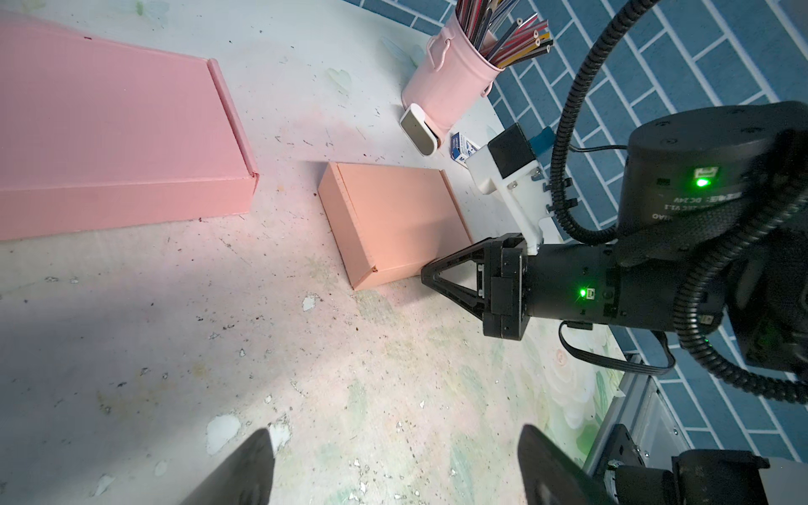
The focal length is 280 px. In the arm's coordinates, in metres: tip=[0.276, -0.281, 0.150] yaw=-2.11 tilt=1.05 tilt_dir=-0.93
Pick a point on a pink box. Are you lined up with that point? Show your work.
Pink box: at (124, 146)
Going straight down, the gripper lands at: (278, 435)
Offset right in the picture ≈ -0.126 m
Offset up in the picture ≈ 0.147 m
Picture right, in the arm's axes = (cos(yaw), sin(yaw)) = (cos(-2.11), sin(-2.11)) = (-0.513, -0.858)
Picture up, in the arm's axes = (-sin(yaw), cos(yaw)) = (0.858, -0.513)
Move = offset right × picture right + offset up × picture up = -0.126 × (-0.513, -0.858) + 0.147 × (0.858, -0.513) = (0.191, 0.033) m
New position = tip + move = (0.276, -0.281) + (0.191, 0.033) = (0.467, -0.248) m
Distance to move = √(0.191² + 0.033²) = 0.194 m
Lined up (within 0.02 m)? 0.194 ≥ 0.02, so no
